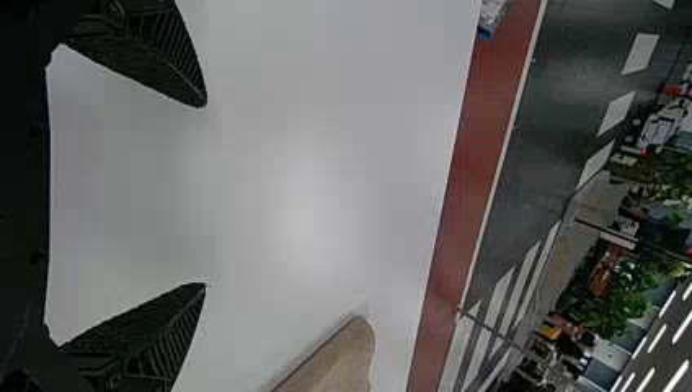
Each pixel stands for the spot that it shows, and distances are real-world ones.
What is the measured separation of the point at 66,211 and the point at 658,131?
962.4cm

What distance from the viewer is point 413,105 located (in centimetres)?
38.5

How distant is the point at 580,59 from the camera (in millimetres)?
3426

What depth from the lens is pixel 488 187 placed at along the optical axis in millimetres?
2890

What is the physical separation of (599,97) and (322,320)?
551.5cm

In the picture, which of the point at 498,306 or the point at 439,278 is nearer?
the point at 439,278

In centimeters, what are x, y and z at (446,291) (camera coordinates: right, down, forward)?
(87.5, 84.8, 308.4)

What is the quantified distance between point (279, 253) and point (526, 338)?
815.5 cm

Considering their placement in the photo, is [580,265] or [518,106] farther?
[580,265]

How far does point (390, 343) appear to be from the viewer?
1.915ft

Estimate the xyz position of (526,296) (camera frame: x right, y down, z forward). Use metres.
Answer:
(2.991, 1.693, 5.835)

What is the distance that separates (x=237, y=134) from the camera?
9.90 inches

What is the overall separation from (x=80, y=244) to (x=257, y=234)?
0.401 feet

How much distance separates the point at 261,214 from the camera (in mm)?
294

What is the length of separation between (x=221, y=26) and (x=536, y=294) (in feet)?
23.932

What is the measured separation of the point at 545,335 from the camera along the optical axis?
7.314 m

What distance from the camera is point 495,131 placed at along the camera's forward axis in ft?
8.528

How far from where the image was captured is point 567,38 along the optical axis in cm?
297.8

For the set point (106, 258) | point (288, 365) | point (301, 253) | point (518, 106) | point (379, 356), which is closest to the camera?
point (106, 258)

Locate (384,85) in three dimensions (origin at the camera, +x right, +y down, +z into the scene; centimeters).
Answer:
(3.7, -10.5, 34.0)

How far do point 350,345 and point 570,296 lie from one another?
383.88 inches

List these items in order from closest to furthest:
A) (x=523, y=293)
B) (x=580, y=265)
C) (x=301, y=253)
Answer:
(x=301, y=253) → (x=523, y=293) → (x=580, y=265)

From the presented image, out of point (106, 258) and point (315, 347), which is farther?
point (315, 347)
